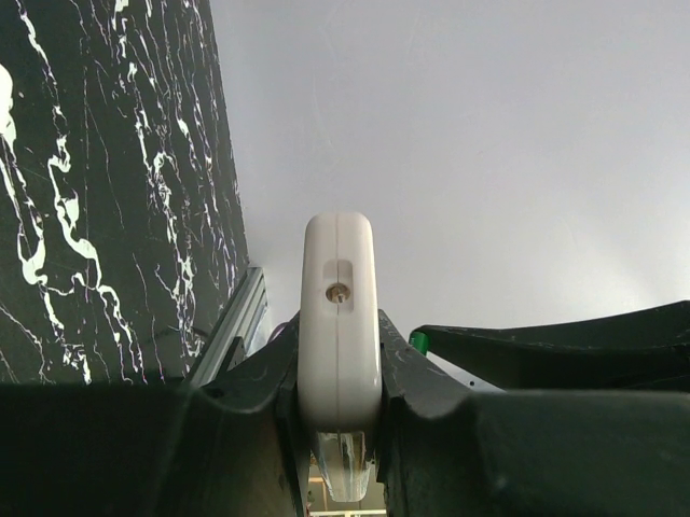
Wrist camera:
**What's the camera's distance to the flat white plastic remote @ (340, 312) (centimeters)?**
8.7 cm

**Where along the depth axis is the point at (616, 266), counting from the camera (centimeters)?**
78.1 cm

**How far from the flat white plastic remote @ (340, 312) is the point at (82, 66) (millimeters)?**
299 mm

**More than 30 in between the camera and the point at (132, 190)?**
no

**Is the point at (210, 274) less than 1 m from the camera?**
yes

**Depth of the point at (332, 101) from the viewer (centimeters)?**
67.0 cm

